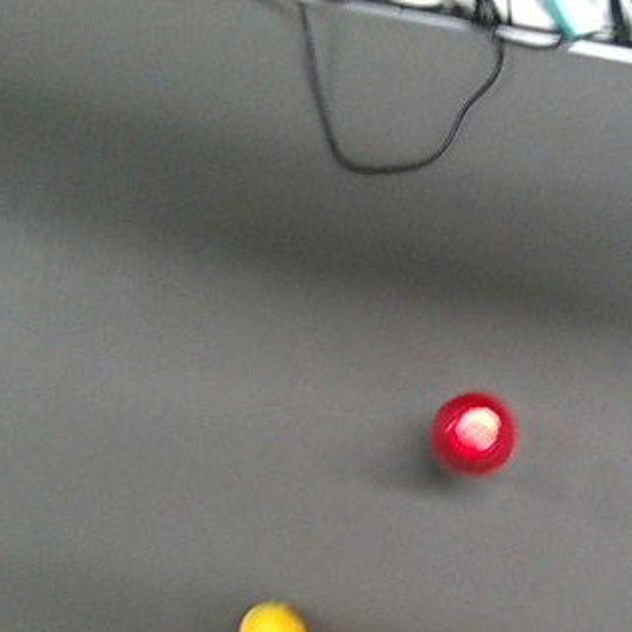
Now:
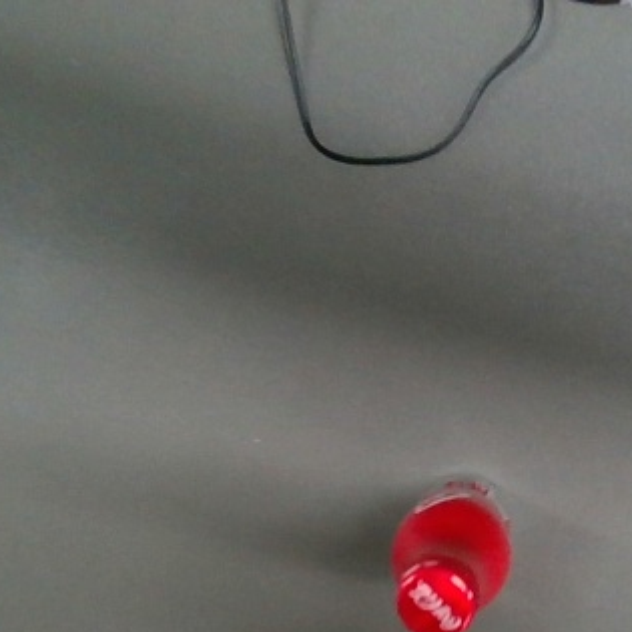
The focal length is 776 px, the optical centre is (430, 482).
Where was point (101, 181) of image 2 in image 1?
[175, 198]
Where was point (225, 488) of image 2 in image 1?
[285, 427]
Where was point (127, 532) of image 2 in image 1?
[208, 469]
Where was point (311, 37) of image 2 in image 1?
[332, 82]
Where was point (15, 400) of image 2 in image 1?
[112, 371]
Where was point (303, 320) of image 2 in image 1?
[339, 292]
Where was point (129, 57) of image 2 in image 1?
[193, 104]
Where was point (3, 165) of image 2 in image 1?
[97, 191]
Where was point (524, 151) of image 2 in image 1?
[497, 156]
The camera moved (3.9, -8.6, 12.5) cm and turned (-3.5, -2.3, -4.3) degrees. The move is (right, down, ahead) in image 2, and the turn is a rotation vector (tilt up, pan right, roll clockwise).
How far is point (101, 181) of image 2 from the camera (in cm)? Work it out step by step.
In image 1: (175, 198)
Lens distortion: small
With the camera's turn undone = (175, 198) rotated by (3.5, 2.3, 4.3) degrees = (227, 129)
Parallax in x = 227 - 101 = 126 px
Pixels from centre = 227 - 430 = -203 px
Depth = (focal length × move right - pixels from centre × move ahead) / parallax = (776 × 3.9 - (-203) × 12.5) / 126 = (3026.4 - (-2537.5)) / 126 = 5563.9 / 126 = 44.2 cm
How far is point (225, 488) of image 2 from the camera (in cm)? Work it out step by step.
In image 1: (285, 427)
Lens distortion: small
With the camera's turn undone = (285, 427) rotated by (3.5, 2.3, 4.3) degrees = (322, 370)
Parallax in y = 370 - 488 = -118 px
Pixels from centre = 370 - 482 = -112 px
Depth = (focal length × move down - pixels from centre × move ahead) / parallax = (776 × (-8.6) - (-112) × 12.5) / (-118) = (-6673.6 - (-1400)) / (-118) = -5273.6 / (-118) = 44.7 cm
